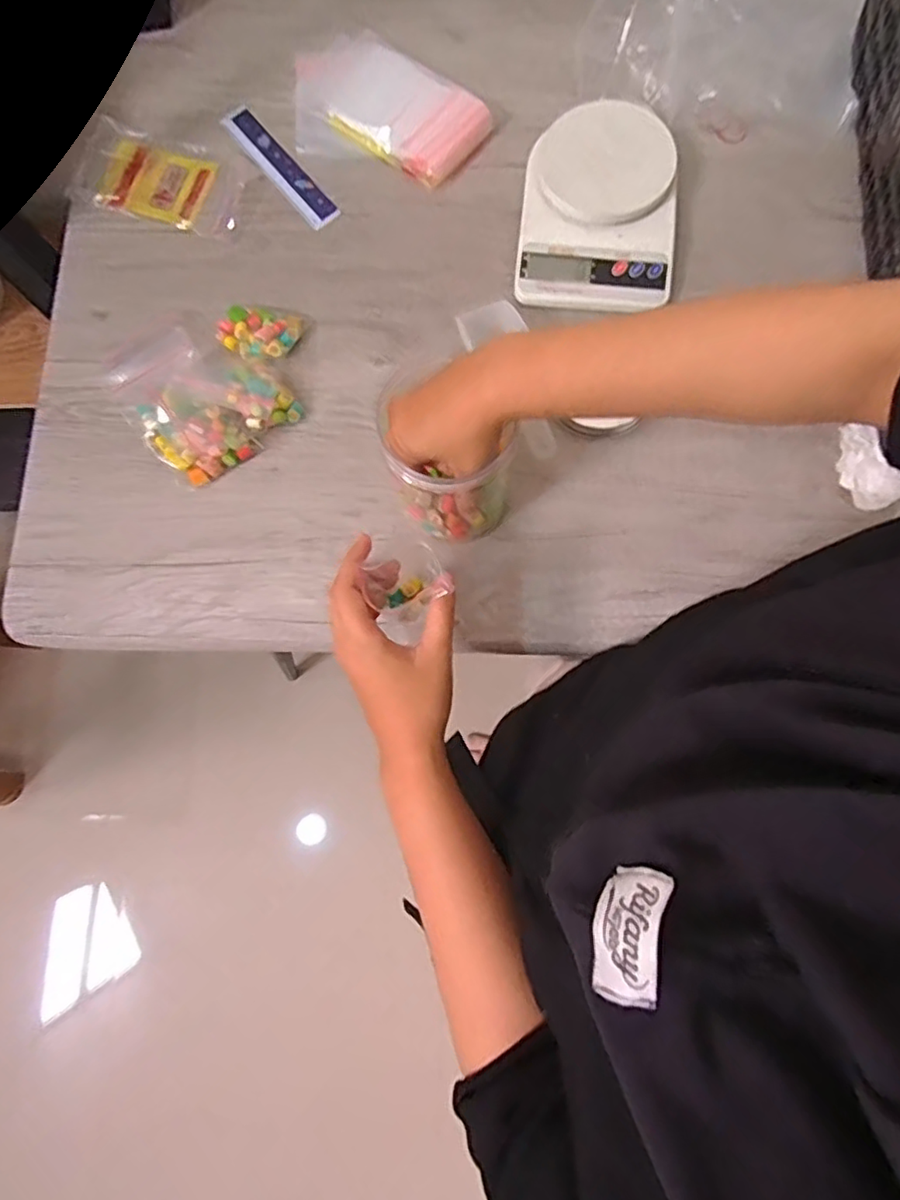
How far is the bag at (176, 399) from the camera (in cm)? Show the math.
Endpoints: (135, 341), (229, 471)
Actual size ≈ 13.4 cm
Apparent size = √((229 - 135)² + (471 - 341)²) = 160 px
Focal length ≈ 610 px
Distance = focal length · actual size / apparent size = 610 · 13.4 / 160 = 51.1 cm
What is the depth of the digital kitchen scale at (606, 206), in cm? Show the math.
Endpoints: (595, 100), (595, 312)
Actual size ≈ 18.1 cm
Apparent size = 312 - 100 = 212 px
Distance = focal length · actual size / apparent size = 610 · 18.1 / 212 = 52.1 cm
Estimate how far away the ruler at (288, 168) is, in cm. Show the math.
Endpoints: (230, 113), (330, 223)
Actual size ≈ 13.9 cm
Apparent size = √((330 - 230)² + (223 - 113)²) = 149 px
Distance = focal length · actual size / apparent size = 610 · 13.9 / 149 = 56.9 cm
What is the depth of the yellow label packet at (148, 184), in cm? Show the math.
Endpoints: (81, 158), (240, 200)
Actual size ≈ 15.2 cm
Apparent size = √((240 - 81)² + (200 - 158)²) = 164 px
Distance = focal length · actual size / apparent size = 610 · 15.2 / 164 = 56.5 cm
